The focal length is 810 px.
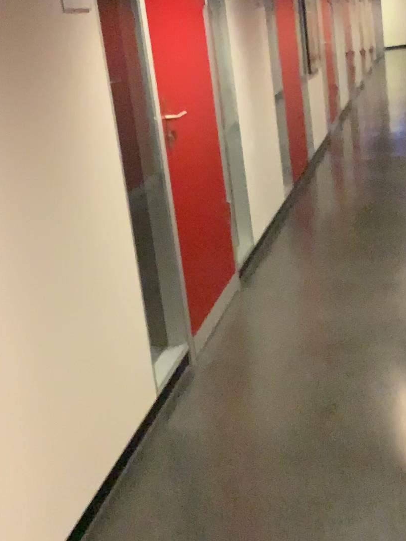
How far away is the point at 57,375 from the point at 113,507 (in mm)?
535

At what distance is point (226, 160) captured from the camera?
4.36m

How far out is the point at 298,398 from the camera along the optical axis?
10.1 ft

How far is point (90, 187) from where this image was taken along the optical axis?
99.3 inches

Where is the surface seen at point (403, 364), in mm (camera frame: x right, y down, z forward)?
(795, 371, 3208)

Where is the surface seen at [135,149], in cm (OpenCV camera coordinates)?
(-26, -47, 313)

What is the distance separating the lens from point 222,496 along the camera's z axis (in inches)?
98.8

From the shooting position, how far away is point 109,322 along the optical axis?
2.62m

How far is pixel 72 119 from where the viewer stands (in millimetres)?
2431

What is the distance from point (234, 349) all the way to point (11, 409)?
1.71 meters

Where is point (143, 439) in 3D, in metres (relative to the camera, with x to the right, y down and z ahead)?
(-0.21, 0.60, 2.90)

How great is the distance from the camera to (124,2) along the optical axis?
10.1ft

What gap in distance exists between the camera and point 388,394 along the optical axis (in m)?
2.98

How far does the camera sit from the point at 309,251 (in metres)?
4.81
